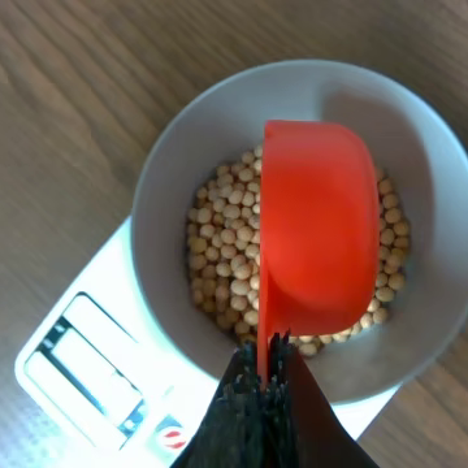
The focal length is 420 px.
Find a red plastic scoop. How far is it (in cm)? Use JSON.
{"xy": [319, 199], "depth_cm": 11.2}
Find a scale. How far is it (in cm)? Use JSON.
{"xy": [105, 375], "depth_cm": 20.9}
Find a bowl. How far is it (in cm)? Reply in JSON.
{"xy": [297, 90], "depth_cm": 16.0}
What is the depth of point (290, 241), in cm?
10.9
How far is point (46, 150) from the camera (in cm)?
25.0
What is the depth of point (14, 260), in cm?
24.3
